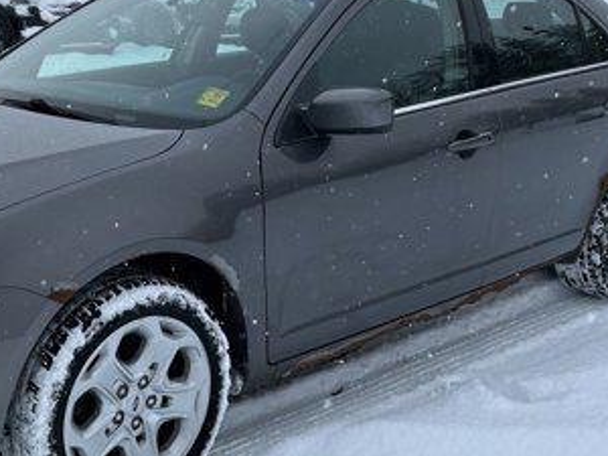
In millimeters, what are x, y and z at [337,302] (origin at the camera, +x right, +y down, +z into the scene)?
(104, 239, 3418)

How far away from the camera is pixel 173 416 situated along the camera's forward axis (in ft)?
9.76

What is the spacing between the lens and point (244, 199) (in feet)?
10.1

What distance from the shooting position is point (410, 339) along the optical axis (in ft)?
14.1

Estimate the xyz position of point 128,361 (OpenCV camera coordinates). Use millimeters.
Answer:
(-479, 367, 2860)

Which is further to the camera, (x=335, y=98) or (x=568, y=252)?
(x=568, y=252)

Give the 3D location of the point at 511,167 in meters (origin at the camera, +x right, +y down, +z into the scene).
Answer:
(0.77, -0.23, 4.04)

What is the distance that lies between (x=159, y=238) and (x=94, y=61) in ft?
4.20

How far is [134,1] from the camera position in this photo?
413 cm

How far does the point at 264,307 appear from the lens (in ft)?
10.4

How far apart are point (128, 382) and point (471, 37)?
76.1 inches

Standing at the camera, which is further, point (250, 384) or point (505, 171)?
point (505, 171)

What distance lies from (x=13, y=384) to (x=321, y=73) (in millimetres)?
1424

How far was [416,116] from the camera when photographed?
365 centimetres

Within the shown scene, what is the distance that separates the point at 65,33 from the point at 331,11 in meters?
1.23

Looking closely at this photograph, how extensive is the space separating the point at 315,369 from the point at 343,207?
0.81 metres

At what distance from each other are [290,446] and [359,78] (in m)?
1.21

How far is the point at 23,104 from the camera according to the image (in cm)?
350

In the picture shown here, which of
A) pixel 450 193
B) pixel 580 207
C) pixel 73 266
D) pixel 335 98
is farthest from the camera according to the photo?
pixel 580 207

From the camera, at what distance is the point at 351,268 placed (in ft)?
11.3

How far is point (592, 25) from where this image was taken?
4.68 metres

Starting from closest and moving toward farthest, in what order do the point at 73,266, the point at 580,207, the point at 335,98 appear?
the point at 73,266, the point at 335,98, the point at 580,207
